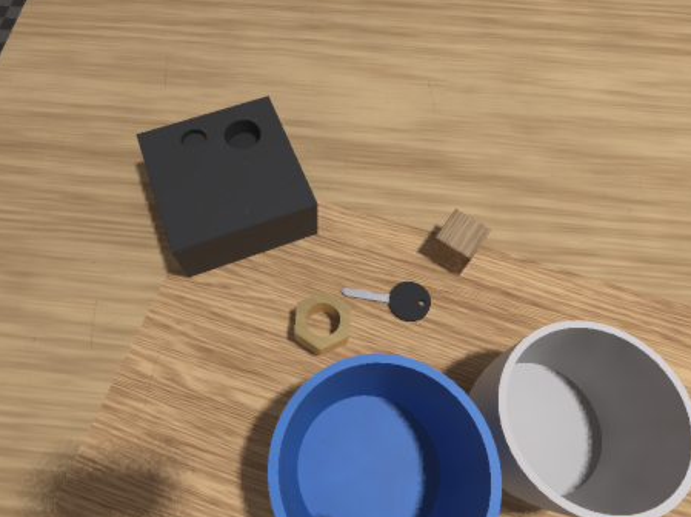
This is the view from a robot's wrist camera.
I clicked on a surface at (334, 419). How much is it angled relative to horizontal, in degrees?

0

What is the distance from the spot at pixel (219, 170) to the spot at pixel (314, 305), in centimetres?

10.3

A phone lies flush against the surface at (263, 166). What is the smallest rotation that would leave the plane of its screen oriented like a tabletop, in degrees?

0

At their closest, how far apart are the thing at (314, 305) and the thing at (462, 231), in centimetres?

6.8

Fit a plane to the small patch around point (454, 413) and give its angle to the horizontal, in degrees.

86

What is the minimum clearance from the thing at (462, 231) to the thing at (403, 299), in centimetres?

2.2

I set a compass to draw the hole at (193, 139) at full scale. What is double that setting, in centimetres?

1.7

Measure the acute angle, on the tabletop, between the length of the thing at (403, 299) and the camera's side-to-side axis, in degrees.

8

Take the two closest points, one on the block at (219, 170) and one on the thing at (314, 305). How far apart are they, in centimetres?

4.6

